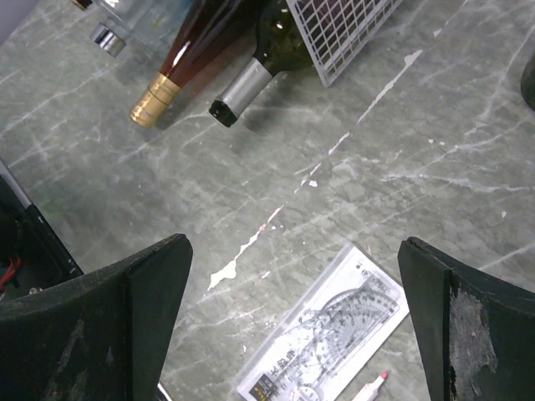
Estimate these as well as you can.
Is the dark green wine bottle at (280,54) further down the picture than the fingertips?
no

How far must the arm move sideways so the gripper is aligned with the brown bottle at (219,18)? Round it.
9 centimeters to the left

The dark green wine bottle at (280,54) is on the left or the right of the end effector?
left

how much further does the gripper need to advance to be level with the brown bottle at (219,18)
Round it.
approximately 31 centimeters

